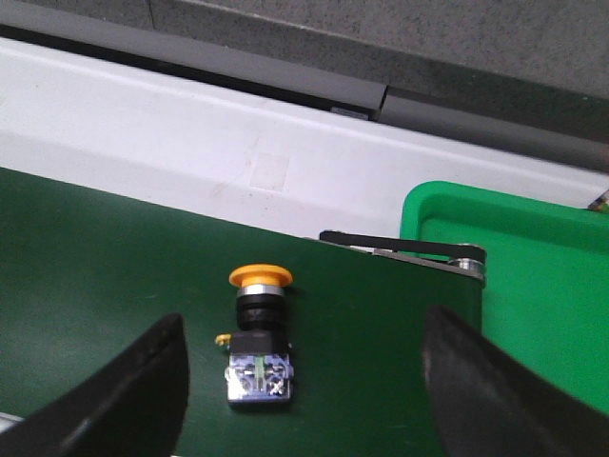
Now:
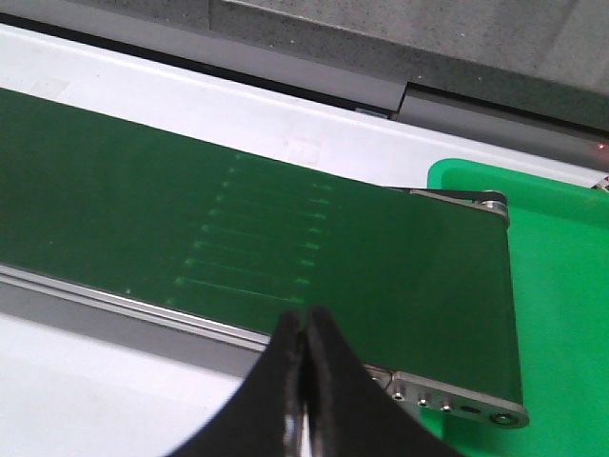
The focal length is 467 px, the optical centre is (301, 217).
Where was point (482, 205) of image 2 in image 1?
[456, 264]
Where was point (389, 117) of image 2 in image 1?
[370, 117]
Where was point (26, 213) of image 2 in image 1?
out of view
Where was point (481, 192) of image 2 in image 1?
[458, 245]
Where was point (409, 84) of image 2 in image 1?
[389, 87]
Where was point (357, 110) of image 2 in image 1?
[333, 111]
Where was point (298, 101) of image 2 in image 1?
[265, 103]
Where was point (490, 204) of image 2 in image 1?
[466, 263]
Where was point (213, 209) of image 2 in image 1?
[142, 295]
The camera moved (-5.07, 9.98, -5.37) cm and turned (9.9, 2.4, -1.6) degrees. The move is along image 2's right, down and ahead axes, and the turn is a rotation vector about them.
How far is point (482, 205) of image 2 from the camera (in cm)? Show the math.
Match in image 1: (456, 264)
Lens distortion: small
Corrected for the turn = (456, 264) rotated by (-9.9, -2.4, 1.6) degrees = (437, 351)
Disparity in y = 351 - 205 = 146 px
Pixels from centre = 351 - 217 = 134 px
Depth = (focal length * move down - pixels from centre * move ahead) / disparity = (467 * 9.98 - 134 * (-5.37)) / 146 = (4660.66 - (-719.58)) / 146 = 5380.24 / 146 = 36.9 cm
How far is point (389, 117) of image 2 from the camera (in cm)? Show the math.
Match in image 1: (370, 117)
Lens distortion: small
Corrected for the turn = (370, 117) rotated by (-9.9, -2.4, 1.6) degrees = (350, 201)
Disparity in y = 201 - 117 = 84 px
Pixels from centre = 201 - 217 = -16 px
Depth = (focal length * move down - pixels from centre * move ahead) / disparity = (467 * 9.98 - (-16) * (-5.37)) / 84 = (4660.66 - 85.92) / 84 = 4574.74 / 84 = 54.5 cm
